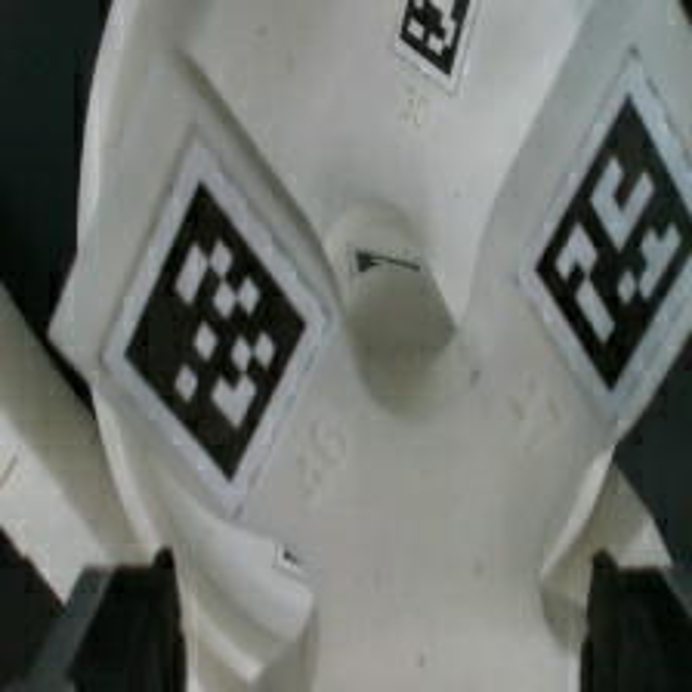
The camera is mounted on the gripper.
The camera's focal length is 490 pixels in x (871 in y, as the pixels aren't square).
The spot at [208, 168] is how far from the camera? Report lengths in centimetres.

The depth is 7.0 centimetres.

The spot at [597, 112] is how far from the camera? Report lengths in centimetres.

The depth is 7.2 centimetres.

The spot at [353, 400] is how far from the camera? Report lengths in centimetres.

The depth is 7.7 centimetres.

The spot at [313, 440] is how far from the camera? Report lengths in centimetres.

The depth is 7.8 centimetres.

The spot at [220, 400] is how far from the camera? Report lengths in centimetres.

The depth is 7.6 centimetres.

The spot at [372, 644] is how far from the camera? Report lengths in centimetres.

The depth is 8.5 centimetres.

